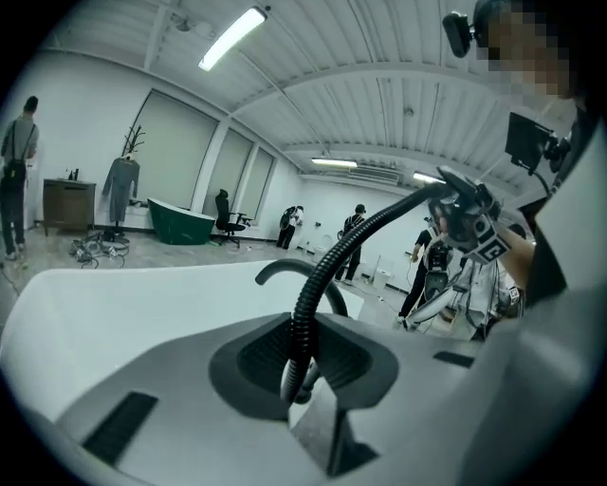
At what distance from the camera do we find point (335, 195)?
422.0 cm

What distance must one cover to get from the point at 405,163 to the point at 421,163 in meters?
0.52

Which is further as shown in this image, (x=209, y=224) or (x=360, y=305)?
(x=209, y=224)

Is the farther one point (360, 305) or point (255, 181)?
point (255, 181)

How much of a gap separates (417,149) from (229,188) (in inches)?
155.82

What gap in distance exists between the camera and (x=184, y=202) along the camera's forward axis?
7.604 ft

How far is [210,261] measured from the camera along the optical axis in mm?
1852

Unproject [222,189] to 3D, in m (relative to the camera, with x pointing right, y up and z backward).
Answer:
(-1.685, 1.146, -2.699)

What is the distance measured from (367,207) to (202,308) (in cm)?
416.1

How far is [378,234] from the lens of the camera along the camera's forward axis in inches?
142.49

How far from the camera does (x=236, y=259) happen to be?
89.03 inches

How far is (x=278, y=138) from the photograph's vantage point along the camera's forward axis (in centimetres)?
311.4

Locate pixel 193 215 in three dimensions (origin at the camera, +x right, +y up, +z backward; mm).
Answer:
(-1768, 446, -1974)

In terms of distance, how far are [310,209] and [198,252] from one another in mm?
3525

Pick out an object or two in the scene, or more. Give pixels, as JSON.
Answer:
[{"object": "black ribbed hose", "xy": [308, 314]}]

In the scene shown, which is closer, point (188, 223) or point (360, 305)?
point (360, 305)

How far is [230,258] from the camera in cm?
222.9

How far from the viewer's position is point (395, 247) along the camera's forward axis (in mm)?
3398
